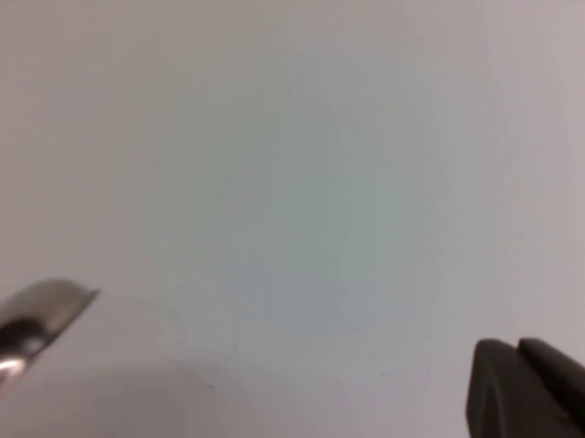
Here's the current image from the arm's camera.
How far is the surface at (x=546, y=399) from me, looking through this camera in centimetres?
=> Looks like 8.9 cm.
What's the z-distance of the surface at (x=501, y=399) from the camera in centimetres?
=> About 9.4 cm.
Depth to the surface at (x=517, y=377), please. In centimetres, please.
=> The depth is 9.6 cm.
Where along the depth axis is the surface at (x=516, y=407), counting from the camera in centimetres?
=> Somewhere near 8.7 cm.
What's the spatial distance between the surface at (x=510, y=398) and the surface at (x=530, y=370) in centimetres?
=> I get 1.1 cm.
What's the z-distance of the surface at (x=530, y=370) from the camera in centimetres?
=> 9.9 cm, roughly.
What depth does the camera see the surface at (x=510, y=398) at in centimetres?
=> Close to 9.1 cm.
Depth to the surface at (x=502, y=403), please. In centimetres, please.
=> I'd say 9.3 cm.
